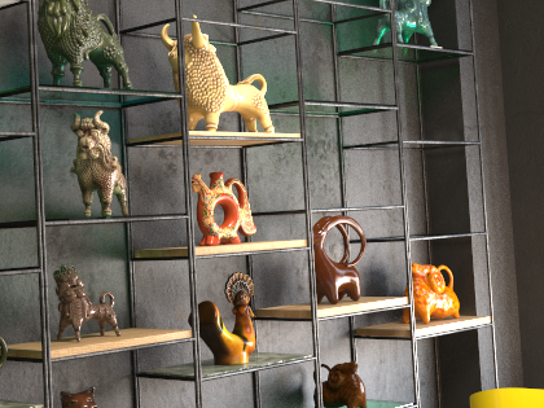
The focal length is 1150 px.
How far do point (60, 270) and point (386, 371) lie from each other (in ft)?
5.24

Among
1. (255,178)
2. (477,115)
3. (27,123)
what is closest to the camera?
(27,123)

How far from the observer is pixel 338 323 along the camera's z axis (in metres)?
4.04

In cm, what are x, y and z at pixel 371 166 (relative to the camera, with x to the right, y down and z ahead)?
(37, -14, 422)

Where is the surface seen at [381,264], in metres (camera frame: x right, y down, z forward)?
(0.40, 0.22, 4.24)

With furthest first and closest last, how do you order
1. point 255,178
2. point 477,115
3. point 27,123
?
point 477,115 → point 255,178 → point 27,123

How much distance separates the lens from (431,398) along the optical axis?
174 inches

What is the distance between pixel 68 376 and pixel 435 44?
1.89 m

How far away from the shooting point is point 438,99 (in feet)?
14.5

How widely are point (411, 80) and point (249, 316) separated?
140 centimetres

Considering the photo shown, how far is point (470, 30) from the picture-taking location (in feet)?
14.1

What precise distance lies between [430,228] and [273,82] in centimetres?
100

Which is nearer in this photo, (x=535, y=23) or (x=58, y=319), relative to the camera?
(x=58, y=319)

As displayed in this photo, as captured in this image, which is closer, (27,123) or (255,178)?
(27,123)

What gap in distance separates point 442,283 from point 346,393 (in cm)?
64

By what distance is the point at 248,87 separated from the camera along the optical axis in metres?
3.49

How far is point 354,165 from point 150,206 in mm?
987

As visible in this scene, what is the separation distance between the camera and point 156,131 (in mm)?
3467

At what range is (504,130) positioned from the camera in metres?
4.57

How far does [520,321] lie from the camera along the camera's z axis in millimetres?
4561

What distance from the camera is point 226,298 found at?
3647mm

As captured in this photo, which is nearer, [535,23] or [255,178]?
[255,178]

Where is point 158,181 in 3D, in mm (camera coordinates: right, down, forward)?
(-343, -68, 3466)
